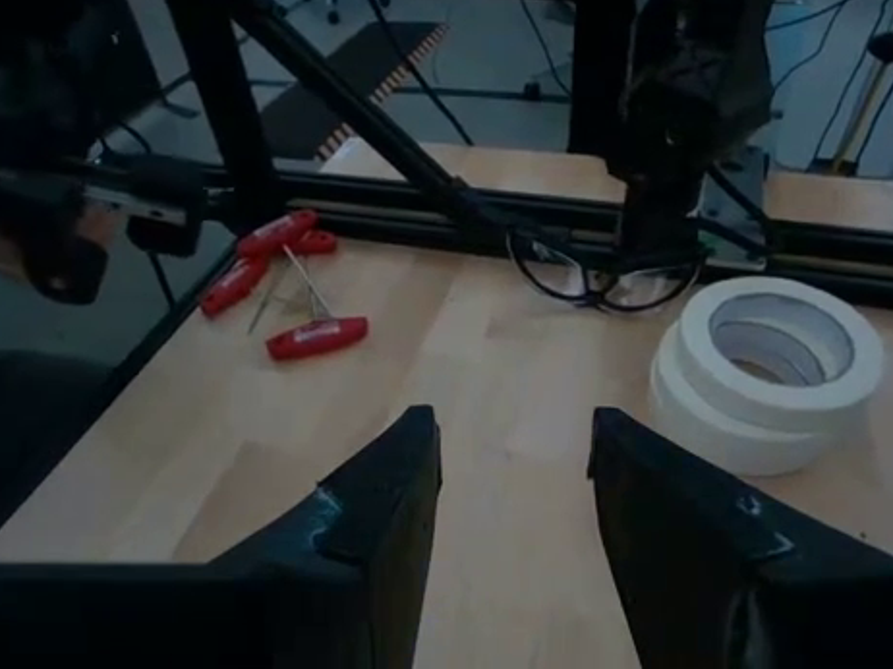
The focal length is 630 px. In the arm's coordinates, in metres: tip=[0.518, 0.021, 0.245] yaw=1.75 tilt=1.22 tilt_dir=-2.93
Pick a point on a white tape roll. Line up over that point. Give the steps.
White tape roll: pixel (766, 323)
Spot straight below the gripper: below the picture
Gap right in the picture: about 0.171 m
Gap up in the picture: about 0.234 m
Picture right, in the arm's axes = (cos(yaw), sin(yaw)) = (cos(1.75), sin(1.75)) = (-0.178, 0.984)
Picture up, in the arm's axes = (-sin(yaw), cos(yaw)) = (-0.984, -0.178)
Move = gap right * picture right + gap up * picture up = 0.171 * (-0.178, 0.984) + 0.234 * (-0.984, -0.178) = (-0.261, 0.127) m
Target = tip + move = (0.518, 0.021) + (-0.261, 0.127) = (0.257, 0.148) m
Distance to move = sqrt((-0.261)^2 + 0.127^2) = 0.290 m
Lined up to begin with (within 0.02 m)? 0.290 >= 0.02, so no
